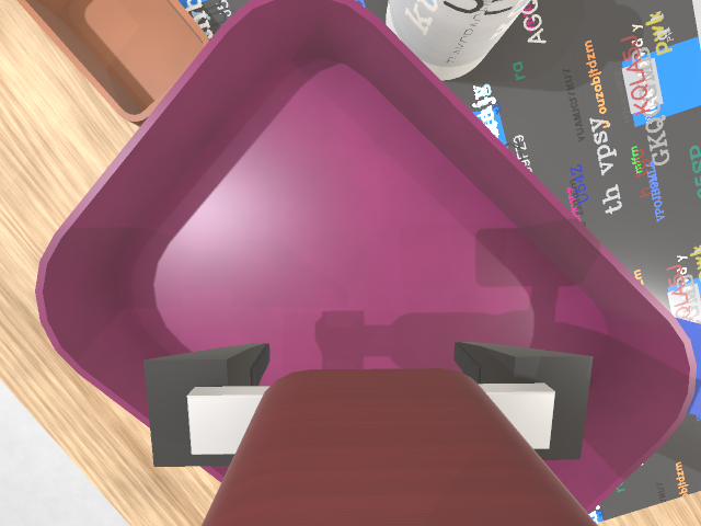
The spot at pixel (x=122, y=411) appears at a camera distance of 20.1 cm.
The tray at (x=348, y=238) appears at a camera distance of 18.6 cm.
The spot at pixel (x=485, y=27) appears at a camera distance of 13.3 cm.
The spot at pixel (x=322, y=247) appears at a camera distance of 18.6 cm.
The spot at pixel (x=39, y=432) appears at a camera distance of 113.0 cm.
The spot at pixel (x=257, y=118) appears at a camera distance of 17.6 cm.
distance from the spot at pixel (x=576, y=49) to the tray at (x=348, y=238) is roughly 18.4 cm
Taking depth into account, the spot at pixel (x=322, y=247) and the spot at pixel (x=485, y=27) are 13.8 cm apart.
